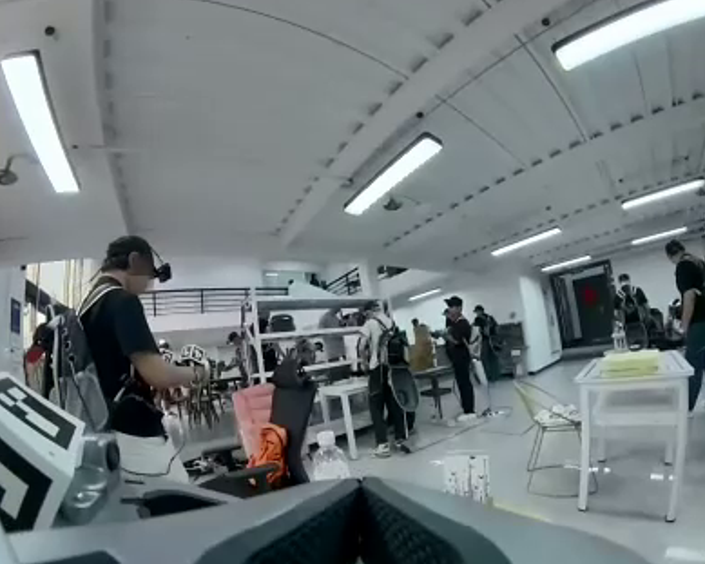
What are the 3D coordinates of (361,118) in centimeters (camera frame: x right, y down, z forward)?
(6.2, -133.2, 216.1)

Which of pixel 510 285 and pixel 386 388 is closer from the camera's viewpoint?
pixel 386 388

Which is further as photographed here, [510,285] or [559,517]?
[510,285]

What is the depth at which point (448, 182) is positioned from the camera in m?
3.11

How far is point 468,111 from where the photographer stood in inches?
82.96

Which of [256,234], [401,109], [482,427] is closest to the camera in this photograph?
[401,109]

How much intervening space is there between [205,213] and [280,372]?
7.709ft

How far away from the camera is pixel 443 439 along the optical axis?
245.1cm

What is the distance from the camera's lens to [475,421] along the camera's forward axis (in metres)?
2.83

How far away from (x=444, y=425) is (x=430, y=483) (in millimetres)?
1382

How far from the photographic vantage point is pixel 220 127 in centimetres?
199.2

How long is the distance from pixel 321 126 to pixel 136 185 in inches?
71.29

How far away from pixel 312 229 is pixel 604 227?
17.139 feet

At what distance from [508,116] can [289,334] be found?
3087mm

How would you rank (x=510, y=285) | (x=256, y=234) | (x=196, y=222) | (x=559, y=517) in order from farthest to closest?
(x=510, y=285), (x=256, y=234), (x=196, y=222), (x=559, y=517)

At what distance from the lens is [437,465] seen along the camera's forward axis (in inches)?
75.87

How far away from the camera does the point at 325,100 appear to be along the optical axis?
194.5 centimetres

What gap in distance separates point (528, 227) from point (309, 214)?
3785 millimetres

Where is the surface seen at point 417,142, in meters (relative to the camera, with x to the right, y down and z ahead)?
(0.466, -1.049, 1.977)

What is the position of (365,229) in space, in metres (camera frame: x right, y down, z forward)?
(0.181, -0.772, 4.063)

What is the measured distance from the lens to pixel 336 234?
4.11 m

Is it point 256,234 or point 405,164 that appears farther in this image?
point 256,234

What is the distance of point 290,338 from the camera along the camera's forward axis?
3171 mm
